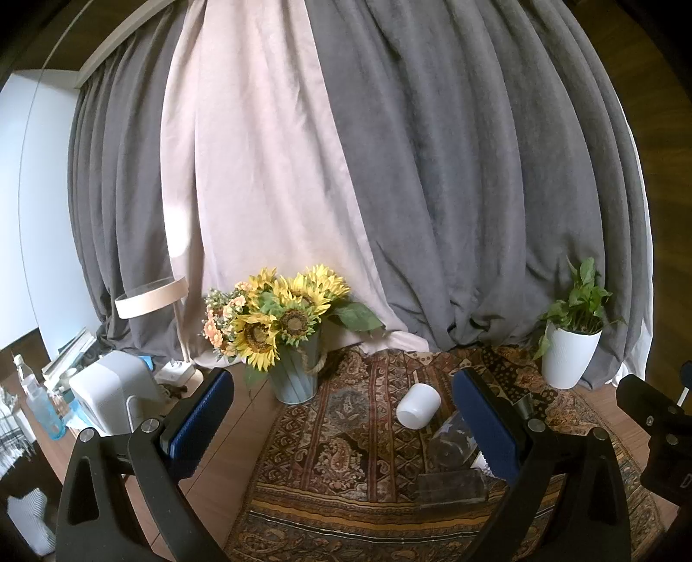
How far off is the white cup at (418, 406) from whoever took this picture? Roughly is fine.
41cm
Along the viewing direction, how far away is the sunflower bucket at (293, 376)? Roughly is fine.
49cm
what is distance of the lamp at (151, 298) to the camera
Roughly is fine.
40cm
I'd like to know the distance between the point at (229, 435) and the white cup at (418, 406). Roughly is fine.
36cm
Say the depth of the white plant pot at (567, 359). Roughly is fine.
38cm
